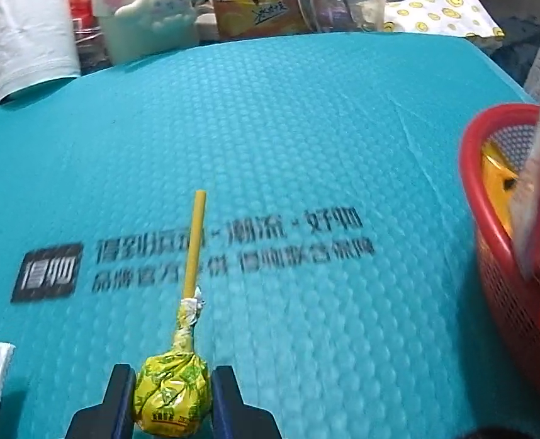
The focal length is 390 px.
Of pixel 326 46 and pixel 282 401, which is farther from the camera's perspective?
pixel 326 46

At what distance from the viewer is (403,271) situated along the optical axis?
0.174m

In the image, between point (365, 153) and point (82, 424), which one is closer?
point (82, 424)

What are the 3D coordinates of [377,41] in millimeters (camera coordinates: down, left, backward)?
(-174, -113, -344)

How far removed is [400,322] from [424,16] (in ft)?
1.292

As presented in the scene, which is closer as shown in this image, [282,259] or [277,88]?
[282,259]

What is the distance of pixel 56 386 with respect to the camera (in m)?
0.131

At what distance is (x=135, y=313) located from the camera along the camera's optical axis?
15.8cm

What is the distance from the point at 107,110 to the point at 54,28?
0.405 ft

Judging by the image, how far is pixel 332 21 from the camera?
1.184 feet

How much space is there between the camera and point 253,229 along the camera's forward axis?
0.632ft

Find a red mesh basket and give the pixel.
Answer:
[515, 287]

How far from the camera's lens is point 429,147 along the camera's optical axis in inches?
9.51

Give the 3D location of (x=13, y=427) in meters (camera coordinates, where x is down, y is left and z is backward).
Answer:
(0.084, 0.101, -0.115)

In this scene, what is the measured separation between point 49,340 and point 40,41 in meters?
0.290

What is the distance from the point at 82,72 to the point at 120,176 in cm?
19.0

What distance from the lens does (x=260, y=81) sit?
0.960 feet

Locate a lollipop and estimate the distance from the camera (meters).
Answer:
(172, 397), 0.096 meters

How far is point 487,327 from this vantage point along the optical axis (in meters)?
0.150
